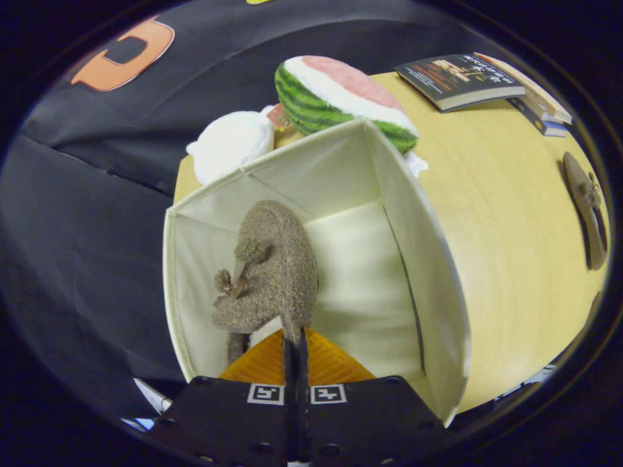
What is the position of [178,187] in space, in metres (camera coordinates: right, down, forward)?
(-0.351, -0.142, 0.463)

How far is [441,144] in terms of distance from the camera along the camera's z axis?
10.03 inches

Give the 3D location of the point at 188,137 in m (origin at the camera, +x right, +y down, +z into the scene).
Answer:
(-0.388, -0.357, 0.512)

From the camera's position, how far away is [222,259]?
203mm

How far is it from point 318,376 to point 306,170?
0.167 m

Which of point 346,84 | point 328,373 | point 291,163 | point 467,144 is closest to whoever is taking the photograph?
point 328,373

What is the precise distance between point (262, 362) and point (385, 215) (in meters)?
0.217

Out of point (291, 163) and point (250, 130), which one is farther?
point (250, 130)

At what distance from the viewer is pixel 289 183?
7.27 inches

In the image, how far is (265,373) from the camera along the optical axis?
7.6 cm

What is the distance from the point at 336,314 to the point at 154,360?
2.873 feet

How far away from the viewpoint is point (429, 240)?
11.0 cm

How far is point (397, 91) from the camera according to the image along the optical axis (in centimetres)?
31.2

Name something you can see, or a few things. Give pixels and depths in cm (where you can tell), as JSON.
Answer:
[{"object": "watermelon plush", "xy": [337, 95], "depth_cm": 19.7}, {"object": "wooden table", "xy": [518, 214]}, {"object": "fuzzy brown shoe", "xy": [275, 272]}, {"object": "white plush", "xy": [230, 144], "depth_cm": 28.3}]

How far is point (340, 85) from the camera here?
19.5cm

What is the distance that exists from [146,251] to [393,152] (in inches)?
34.20

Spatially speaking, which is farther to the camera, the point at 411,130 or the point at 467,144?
the point at 467,144

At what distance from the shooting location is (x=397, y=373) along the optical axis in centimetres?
18.4
